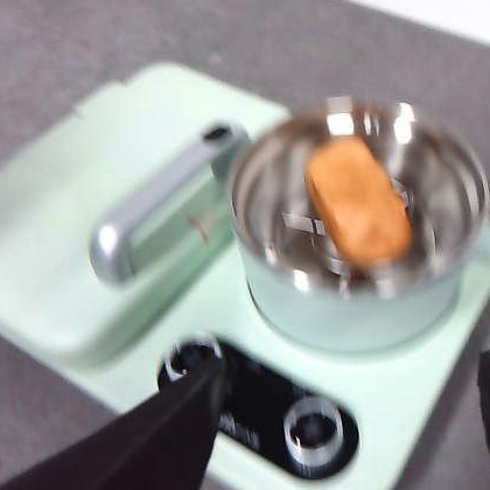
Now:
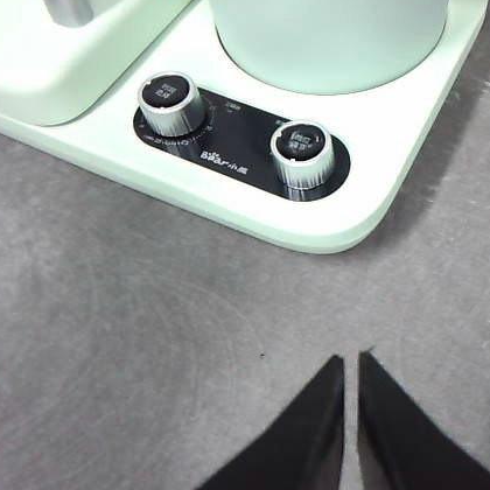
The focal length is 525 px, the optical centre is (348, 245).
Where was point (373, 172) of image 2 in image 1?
[379, 455]
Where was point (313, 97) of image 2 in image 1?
[329, 358]
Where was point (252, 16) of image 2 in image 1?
[280, 300]
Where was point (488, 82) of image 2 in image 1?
out of view
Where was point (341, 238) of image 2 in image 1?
out of view
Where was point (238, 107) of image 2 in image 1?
[257, 365]
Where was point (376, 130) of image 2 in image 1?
[385, 404]
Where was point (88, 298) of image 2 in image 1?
out of view
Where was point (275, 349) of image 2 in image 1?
out of view
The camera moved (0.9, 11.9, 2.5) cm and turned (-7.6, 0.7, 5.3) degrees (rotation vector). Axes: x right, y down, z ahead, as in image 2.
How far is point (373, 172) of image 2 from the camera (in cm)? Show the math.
Match in image 1: (379, 455)
Lens distortion: small
Corrected for the turn = (379, 455) rotated by (7.6, -0.7, -5.3) degrees = (387, 375)
Parallax in y = 375 − 172 = 203 px
Pixels from centre = 375 − 245 = 130 px
Depth = (focal length × move down − pixels from centre × move ahead) / parallax = (525 × 11.9 − 130 × 2.5) / 203 = (6247.5 − 325) / 203 = 5922.5 / 203 = 29.2 cm
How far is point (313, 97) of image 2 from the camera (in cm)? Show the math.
Match in image 1: (329, 358)
Lens distortion: small
Corrected for the turn = (329, 358) rotated by (7.6, -0.7, -5.3) degrees = (330, 288)
Parallax in y = 288 − 97 = 191 px
Pixels from centre = 288 − 245 = 43 px
Depth = (focal length × move down − pixels from centre × move ahead) / parallax = (525 × 11.9 − 43 × 2.5) / 191 = (6247.5 − 107.5) / 191 = 6140 / 191 = 32.1 cm
